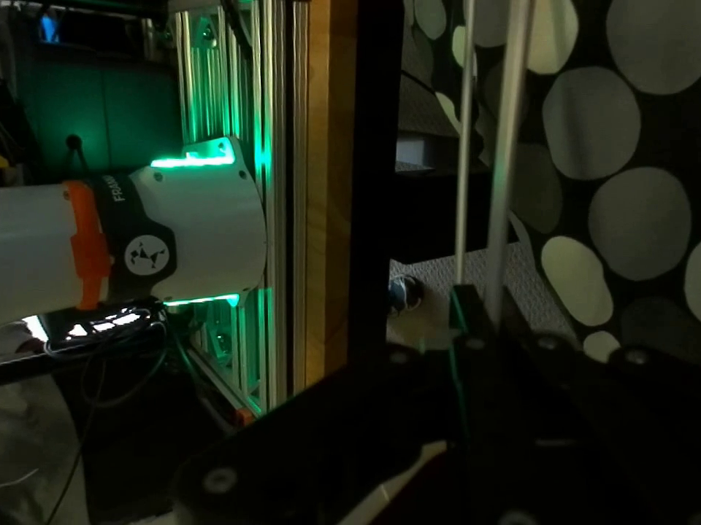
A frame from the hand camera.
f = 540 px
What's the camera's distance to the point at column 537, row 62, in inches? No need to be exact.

Approximately 11 inches.

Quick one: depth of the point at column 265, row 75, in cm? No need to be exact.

Approximately 50 centimetres.

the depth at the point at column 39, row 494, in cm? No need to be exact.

Approximately 104 centimetres.

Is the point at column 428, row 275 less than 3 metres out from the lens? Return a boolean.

True

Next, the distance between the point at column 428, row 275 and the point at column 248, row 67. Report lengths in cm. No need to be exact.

Approximately 109 centimetres.

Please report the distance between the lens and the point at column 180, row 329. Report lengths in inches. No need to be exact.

Approximately 28 inches.

